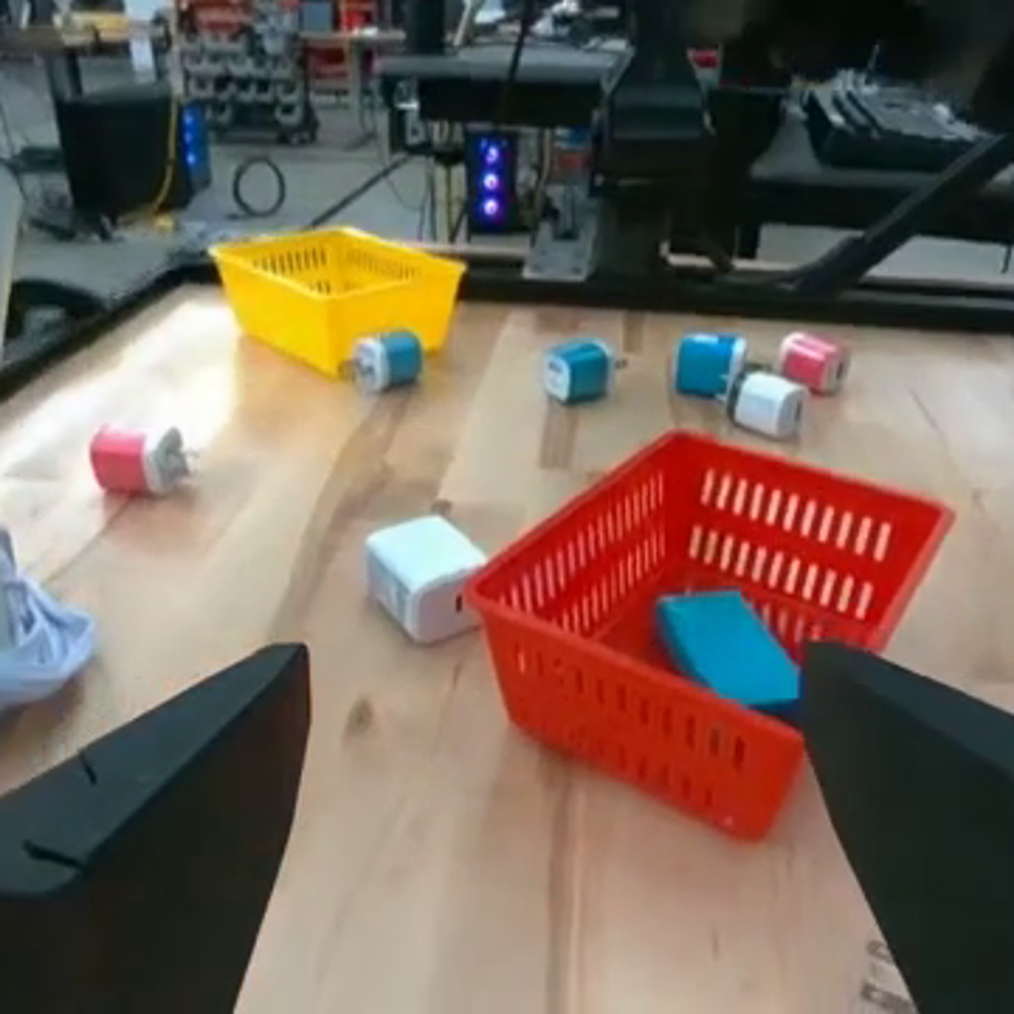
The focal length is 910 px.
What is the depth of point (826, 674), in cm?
10.0
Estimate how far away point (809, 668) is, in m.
0.105
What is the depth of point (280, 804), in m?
0.094
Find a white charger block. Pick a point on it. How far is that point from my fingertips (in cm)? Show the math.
Where the fingertips would meet: pixel (563, 674), depth ≈ 11.0 cm
White charger block: pixel (423, 559), depth ≈ 34.7 cm
Ahead = object depth - fingertip depth = 34.7 - 11.0 = 23.7 cm
Right of the fingertips ≈ -3.1 cm
Down from the fingertips ≈ -0.2 cm
Straight-line distance = √(ahead² + right² + down²) = √(23.7² + (-3.1)² + (-0.2)²) = 23.9 cm
